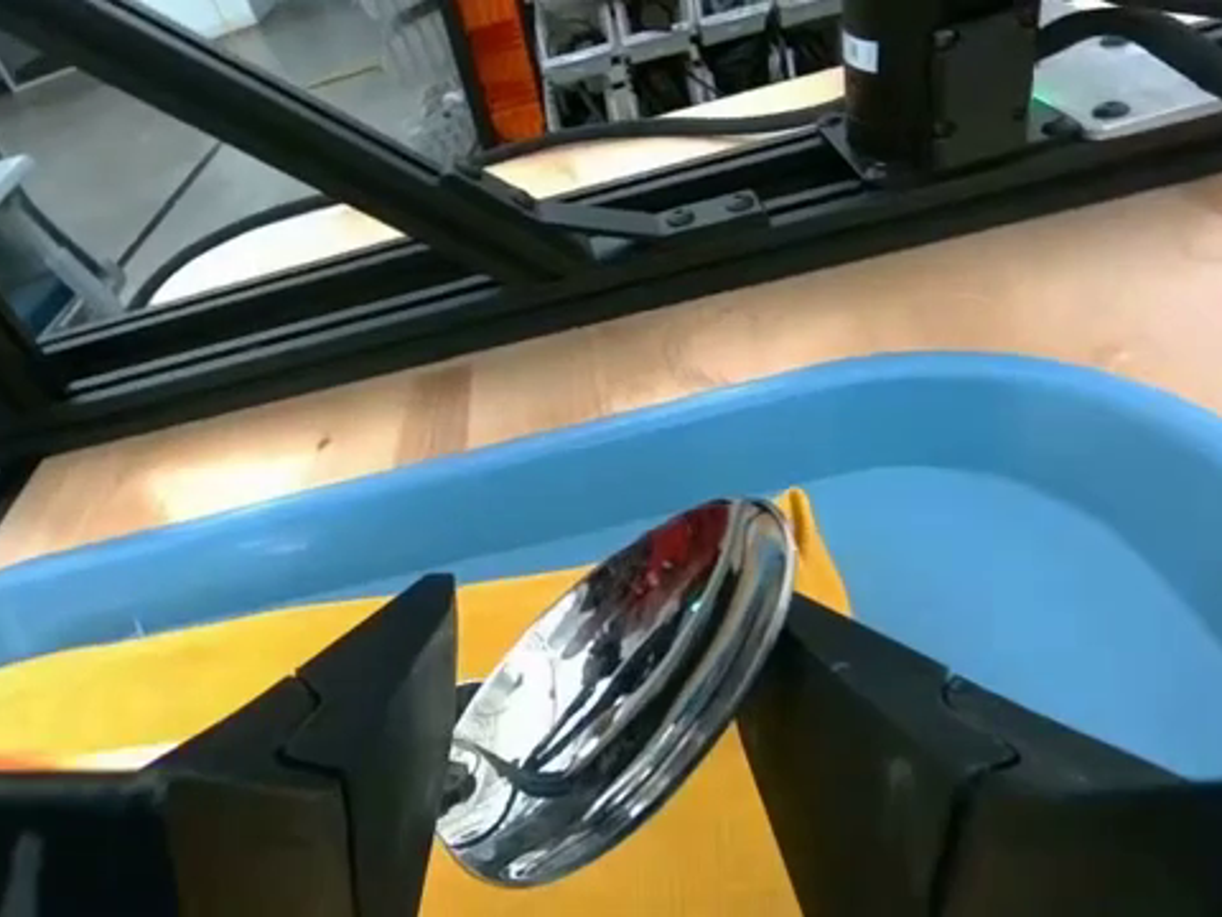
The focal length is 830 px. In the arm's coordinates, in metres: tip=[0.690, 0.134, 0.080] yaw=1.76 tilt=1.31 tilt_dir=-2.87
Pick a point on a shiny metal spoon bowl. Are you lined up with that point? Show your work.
Shiny metal spoon bowl: at (619, 668)
Going straight down, the gripper lands at: (669, 831)
Gap right in the image ≈ 0.003 m
Gap up in the image ≈ -0.019 m, ignoring height (the point only appears above the landing spot because of the viewpoint)
Image right, in the arm's axes = (cos(yaw), sin(yaw)) = (cos(1.76), sin(1.76)) = (-0.188, 0.982)
Image up, in the arm's axes = (-sin(yaw), cos(yaw)) = (-0.982, -0.188)
Move = gap right · image right + gap up · image up = 0.003 · (-0.188, 0.982) + (-0.019) · (-0.982, -0.188) = (0.018, 0.007) m
Goal = tip + move = (0.690, 0.134) + (0.018, 0.007) = (0.708, 0.141) m
Length of the move = √(0.018² + 0.007²) = 0.019 m
Lined up (within 0.02 m)? 0.019 < 0.02, so yes
